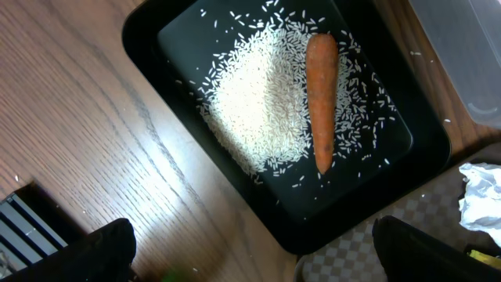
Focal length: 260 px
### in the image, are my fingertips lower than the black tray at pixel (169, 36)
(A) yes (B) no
A

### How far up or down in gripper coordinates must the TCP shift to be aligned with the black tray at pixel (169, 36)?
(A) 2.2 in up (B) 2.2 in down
A

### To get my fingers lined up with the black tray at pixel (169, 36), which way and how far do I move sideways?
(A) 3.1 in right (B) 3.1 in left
B

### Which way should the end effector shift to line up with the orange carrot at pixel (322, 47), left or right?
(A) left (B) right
B

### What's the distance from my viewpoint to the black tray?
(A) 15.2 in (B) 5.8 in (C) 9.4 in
C

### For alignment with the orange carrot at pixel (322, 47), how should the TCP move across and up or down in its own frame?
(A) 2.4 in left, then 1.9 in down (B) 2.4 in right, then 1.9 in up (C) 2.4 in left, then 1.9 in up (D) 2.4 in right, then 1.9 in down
B

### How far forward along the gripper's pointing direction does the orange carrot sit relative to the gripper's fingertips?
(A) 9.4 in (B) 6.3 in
B

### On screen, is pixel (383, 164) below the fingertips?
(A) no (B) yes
A

